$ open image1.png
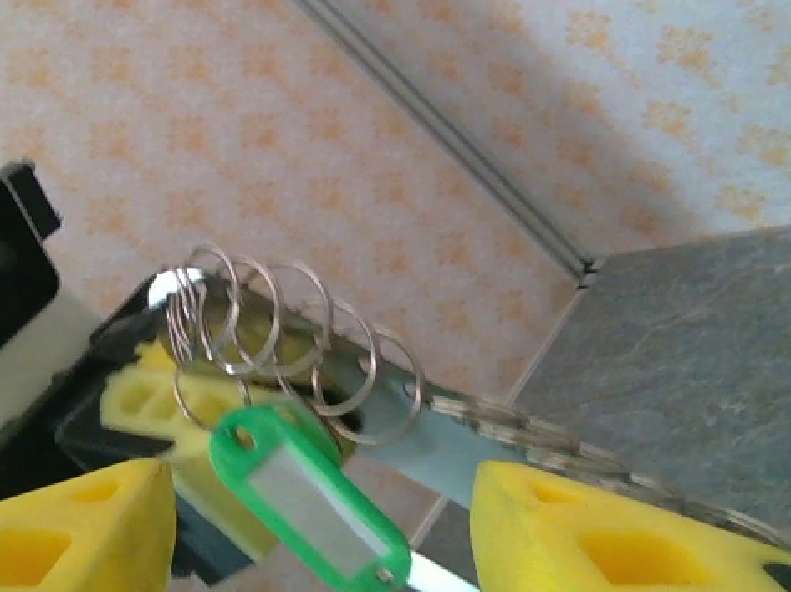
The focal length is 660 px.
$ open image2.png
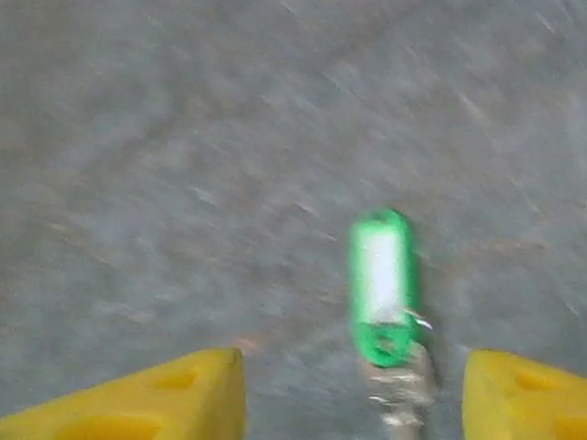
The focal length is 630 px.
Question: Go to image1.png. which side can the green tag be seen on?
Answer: Left.

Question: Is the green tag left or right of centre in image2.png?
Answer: Right.

